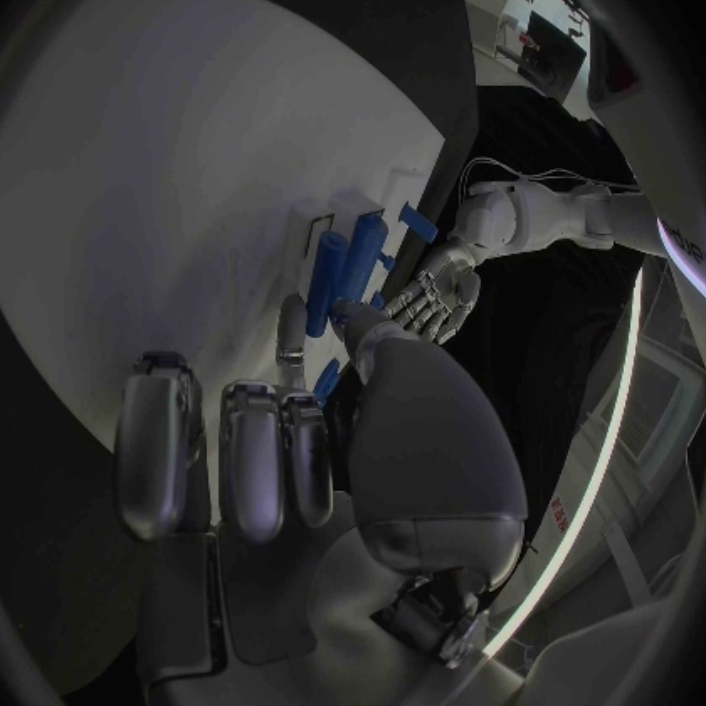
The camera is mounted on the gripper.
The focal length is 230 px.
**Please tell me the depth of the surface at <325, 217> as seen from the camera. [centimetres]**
around 11.2 centimetres

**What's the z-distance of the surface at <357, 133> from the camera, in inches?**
around 4.4 inches

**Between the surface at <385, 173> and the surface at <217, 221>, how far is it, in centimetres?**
around 15.3 centimetres

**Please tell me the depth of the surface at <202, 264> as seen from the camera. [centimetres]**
around 7.3 centimetres

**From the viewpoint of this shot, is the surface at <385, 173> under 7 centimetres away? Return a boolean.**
false

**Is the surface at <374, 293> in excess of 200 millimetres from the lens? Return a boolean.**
true

